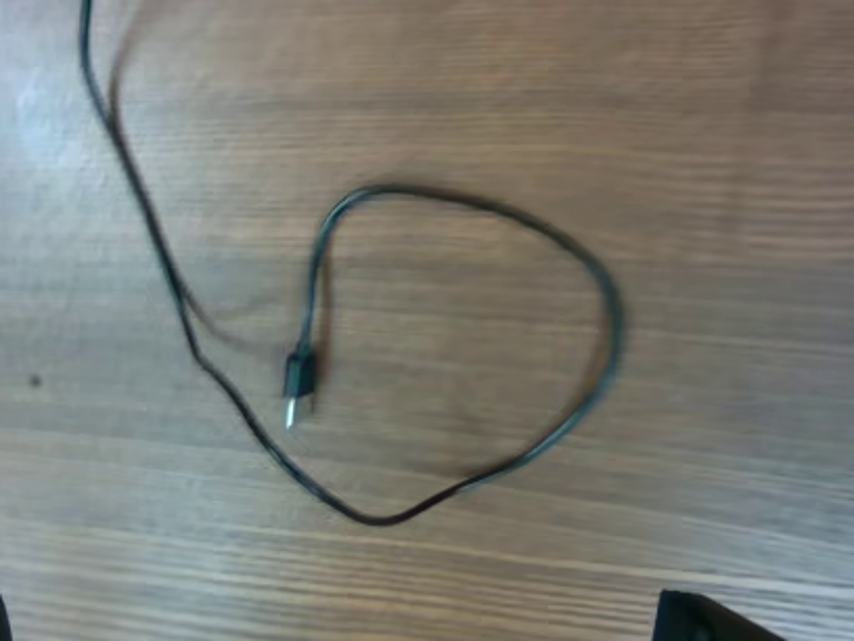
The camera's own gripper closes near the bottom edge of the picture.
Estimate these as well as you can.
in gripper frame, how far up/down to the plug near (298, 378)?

Down by 3.9 cm

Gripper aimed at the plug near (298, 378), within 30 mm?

No

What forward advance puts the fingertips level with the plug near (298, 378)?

16.7 cm

